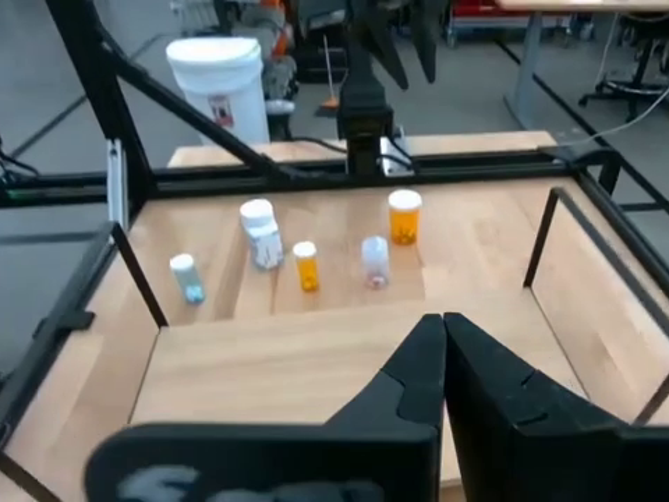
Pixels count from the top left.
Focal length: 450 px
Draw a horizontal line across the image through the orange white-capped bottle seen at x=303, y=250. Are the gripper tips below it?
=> yes
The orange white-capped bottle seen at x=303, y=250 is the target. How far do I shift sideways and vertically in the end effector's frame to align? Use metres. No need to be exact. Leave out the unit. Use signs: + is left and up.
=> 0.12, -0.13
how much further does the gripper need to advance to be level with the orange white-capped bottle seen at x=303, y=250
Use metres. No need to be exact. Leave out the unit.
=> 0.41
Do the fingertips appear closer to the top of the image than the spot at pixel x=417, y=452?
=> yes
